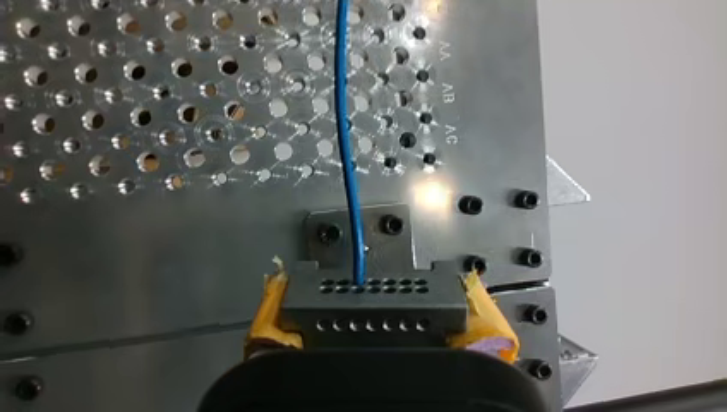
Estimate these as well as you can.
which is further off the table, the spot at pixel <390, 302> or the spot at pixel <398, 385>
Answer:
It's the spot at pixel <398, 385>.
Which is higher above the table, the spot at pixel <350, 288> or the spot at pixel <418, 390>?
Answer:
The spot at pixel <418, 390> is higher.
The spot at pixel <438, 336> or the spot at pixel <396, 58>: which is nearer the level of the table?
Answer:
It's the spot at pixel <396, 58>.
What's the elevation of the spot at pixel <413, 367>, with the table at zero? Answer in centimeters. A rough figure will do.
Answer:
It's 17 centimeters up.
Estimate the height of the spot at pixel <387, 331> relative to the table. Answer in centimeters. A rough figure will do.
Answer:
Its height is 14 centimeters.
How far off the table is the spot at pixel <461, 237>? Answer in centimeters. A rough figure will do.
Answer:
Its height is 0 centimeters.
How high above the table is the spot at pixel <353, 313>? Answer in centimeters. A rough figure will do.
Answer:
It's 14 centimeters up.
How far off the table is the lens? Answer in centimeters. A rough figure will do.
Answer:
It's 25 centimeters up.
